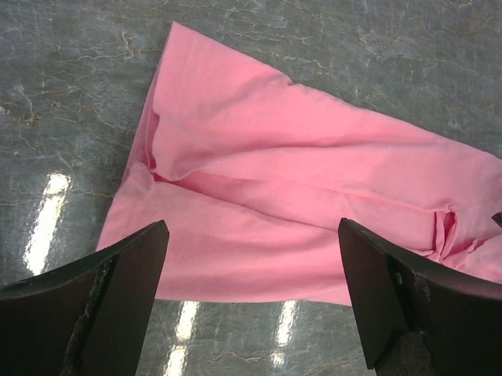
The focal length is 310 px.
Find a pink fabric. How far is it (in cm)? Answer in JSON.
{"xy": [252, 160], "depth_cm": 27.3}
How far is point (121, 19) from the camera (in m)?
0.247
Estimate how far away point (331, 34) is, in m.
0.341
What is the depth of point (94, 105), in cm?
23.8
